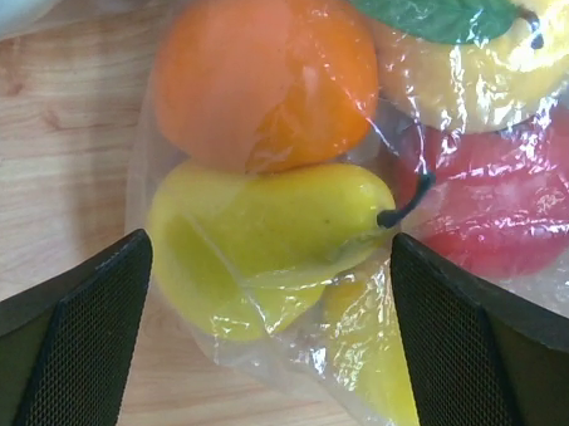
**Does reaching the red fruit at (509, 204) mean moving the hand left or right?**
The lateral correction needed for the red fruit at (509, 204) is to the right.

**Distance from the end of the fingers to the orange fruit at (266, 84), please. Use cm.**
Right now, the orange fruit at (266, 84) is 5.0 cm from the gripper tips.

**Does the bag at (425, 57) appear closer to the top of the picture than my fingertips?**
Yes.

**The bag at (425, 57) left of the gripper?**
no

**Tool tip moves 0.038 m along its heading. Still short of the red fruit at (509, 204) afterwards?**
no

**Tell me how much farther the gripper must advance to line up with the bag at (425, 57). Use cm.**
Counting only the direction the gripper points, the bag at (425, 57) is ahead of the jaw tips by 4.2 cm.

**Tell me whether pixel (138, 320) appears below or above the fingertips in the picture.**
Pixel (138, 320) appears below the fingertips in the picture.

